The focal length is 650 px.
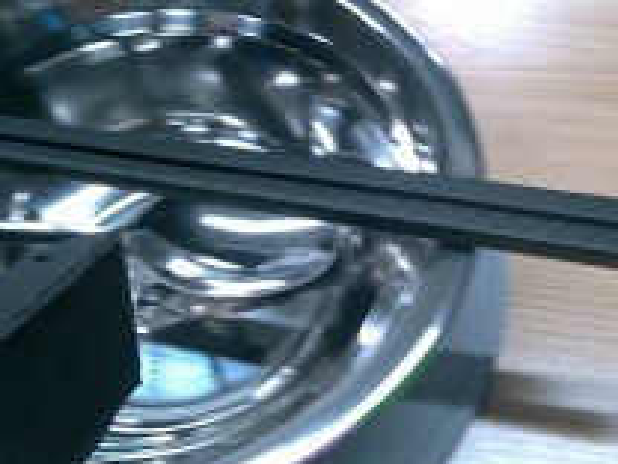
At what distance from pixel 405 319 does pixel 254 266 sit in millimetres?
57

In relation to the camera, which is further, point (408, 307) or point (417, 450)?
point (417, 450)

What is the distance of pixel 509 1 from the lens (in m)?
0.23

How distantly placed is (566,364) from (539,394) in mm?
11

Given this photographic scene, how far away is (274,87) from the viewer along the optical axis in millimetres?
173

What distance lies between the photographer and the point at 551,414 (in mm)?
147

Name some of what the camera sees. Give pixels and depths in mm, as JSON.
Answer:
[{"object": "chopsticks", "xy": [283, 185], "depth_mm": 102}, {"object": "bowl", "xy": [435, 111], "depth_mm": 133}]

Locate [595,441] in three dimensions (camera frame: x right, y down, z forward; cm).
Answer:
(6.6, 4.8, 14.2)

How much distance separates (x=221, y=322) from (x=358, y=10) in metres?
0.08

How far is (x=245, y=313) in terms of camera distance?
158mm

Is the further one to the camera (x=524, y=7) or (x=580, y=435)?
(x=524, y=7)

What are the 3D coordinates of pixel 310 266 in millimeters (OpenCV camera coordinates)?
(1, 8, 158)

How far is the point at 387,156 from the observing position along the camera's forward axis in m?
0.15

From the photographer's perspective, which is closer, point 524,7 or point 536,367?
point 536,367

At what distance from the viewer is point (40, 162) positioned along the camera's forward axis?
0.11 m

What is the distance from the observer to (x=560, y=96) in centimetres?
20.0

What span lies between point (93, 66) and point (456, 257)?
112mm

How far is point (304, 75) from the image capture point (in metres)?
0.17
